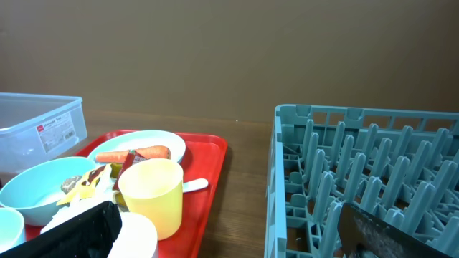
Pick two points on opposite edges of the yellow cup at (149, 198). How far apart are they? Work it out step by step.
Real size: about 6.7 cm
Endpoints: (124, 198), (182, 200)
Size in pixels = sqrt((182 - 124)^2 + (200 - 198)^2) = 58 px
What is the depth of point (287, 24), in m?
0.521
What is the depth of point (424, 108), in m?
0.533
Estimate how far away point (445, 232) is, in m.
0.215
